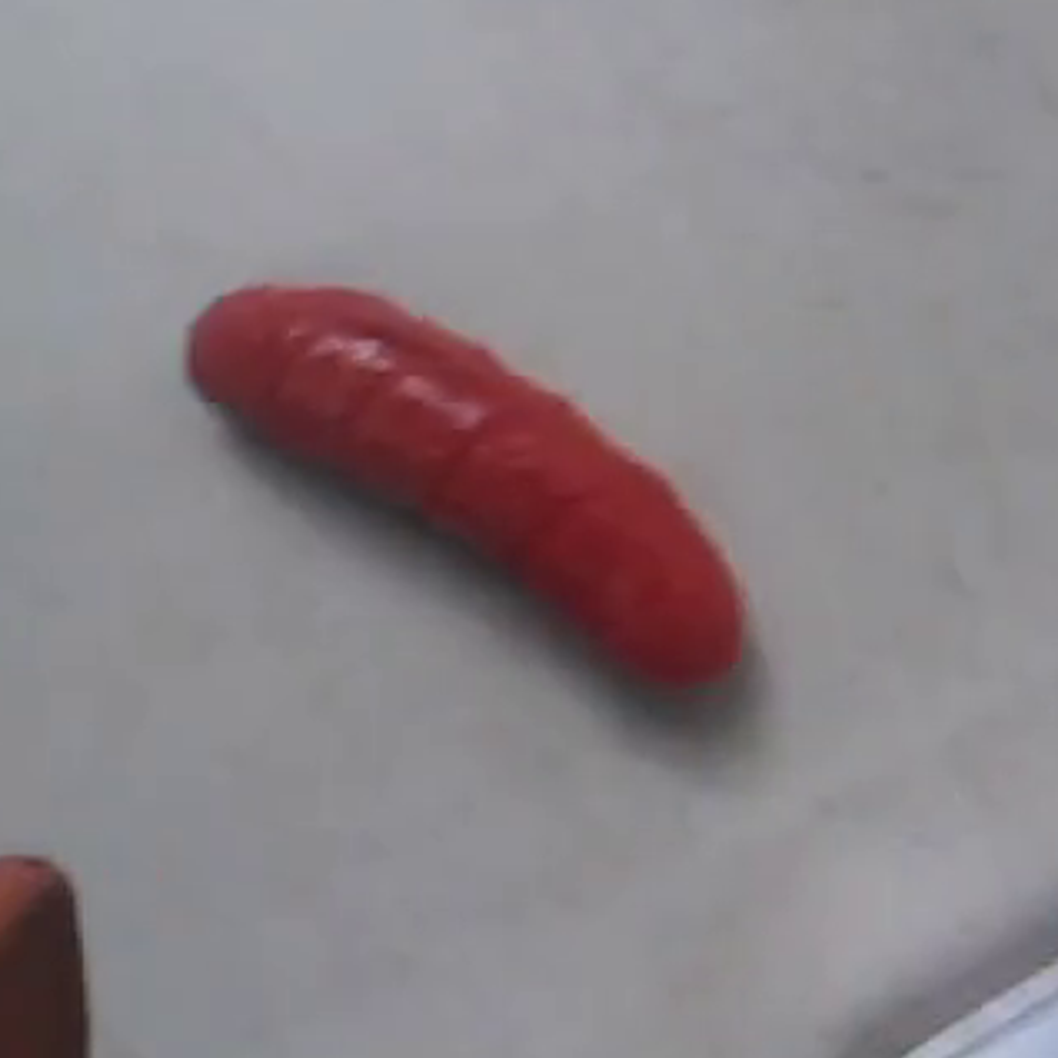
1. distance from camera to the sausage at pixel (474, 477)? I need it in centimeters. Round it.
About 24 cm.
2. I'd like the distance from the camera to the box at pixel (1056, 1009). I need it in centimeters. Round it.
About 26 cm.
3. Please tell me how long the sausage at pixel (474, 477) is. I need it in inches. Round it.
About 4 in.
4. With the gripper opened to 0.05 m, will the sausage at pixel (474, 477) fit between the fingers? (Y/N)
Y.
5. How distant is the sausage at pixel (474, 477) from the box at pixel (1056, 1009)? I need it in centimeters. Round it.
About 12 cm.
